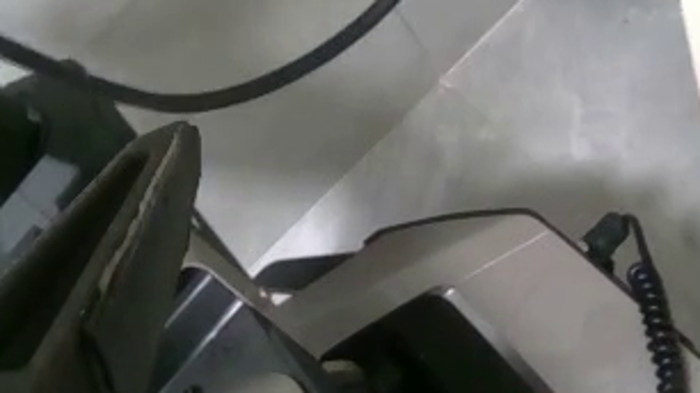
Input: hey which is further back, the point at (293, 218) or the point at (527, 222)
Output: The point at (293, 218)
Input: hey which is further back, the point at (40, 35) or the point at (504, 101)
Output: The point at (504, 101)
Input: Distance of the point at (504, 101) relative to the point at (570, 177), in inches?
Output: 5.4 in
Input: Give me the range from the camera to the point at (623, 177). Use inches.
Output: 31.1 in
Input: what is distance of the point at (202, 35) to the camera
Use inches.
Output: 30.6 in
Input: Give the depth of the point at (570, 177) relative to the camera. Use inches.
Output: 32.3 in
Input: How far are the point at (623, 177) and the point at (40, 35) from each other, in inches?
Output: 23.5 in
